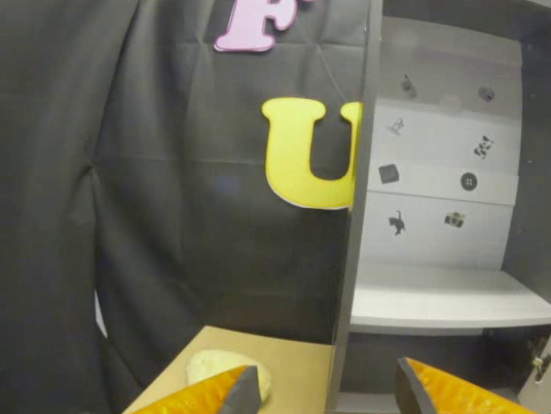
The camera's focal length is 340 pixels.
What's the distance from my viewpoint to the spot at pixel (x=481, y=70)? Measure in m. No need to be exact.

0.58

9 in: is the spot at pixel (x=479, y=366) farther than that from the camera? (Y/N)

Y

